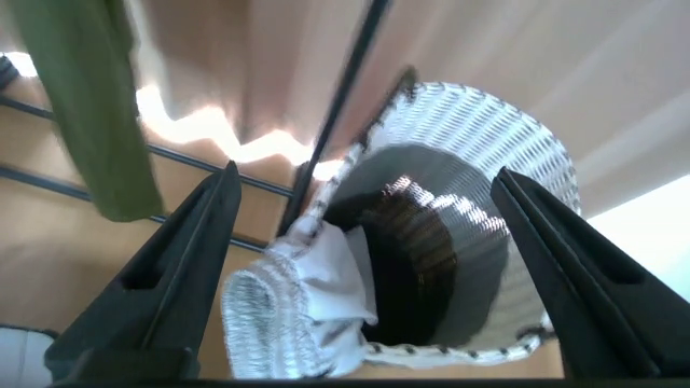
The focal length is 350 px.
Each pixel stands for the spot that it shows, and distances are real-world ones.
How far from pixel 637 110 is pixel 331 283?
697 mm

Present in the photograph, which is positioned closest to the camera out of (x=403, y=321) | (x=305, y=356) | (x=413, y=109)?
(x=305, y=356)

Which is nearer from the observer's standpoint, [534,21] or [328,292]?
[328,292]

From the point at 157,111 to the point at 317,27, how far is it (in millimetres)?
456

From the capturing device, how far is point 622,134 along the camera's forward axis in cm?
69.7

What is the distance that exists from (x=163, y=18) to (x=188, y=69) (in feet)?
0.365

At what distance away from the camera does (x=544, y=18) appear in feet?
1.881

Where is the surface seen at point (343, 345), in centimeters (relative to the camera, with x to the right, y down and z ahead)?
(0.0, 13.4, 31.1)

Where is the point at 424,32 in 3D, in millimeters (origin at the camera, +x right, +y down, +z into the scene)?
(145, -292, 623)

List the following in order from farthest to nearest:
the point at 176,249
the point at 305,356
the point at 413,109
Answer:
the point at 413,109, the point at 305,356, the point at 176,249

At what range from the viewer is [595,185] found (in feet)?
2.728

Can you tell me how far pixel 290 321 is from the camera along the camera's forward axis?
28.3 centimetres

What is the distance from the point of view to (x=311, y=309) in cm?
29.5

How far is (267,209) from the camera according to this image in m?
0.823

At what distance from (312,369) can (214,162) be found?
2.173 ft

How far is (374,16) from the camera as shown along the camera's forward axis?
0.383 m

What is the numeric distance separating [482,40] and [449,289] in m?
0.497

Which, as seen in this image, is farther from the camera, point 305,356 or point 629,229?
point 629,229

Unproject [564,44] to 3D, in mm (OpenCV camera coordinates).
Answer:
(380, -260, 592)

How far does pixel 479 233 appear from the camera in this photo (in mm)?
717

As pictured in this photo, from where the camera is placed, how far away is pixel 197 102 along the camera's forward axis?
0.828m

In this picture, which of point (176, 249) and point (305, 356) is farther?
point (305, 356)

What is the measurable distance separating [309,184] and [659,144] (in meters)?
0.709
